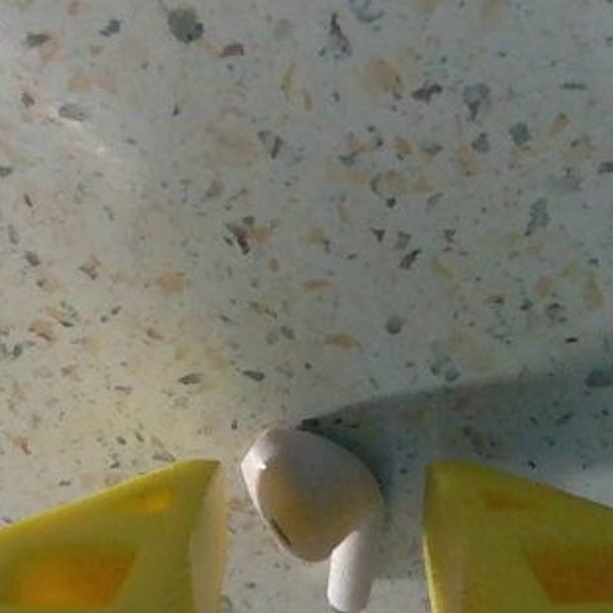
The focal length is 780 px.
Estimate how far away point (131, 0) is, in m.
0.077
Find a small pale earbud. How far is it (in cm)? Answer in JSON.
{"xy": [319, 499], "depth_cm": 9.3}
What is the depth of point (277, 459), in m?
0.093
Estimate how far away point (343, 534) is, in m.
0.097
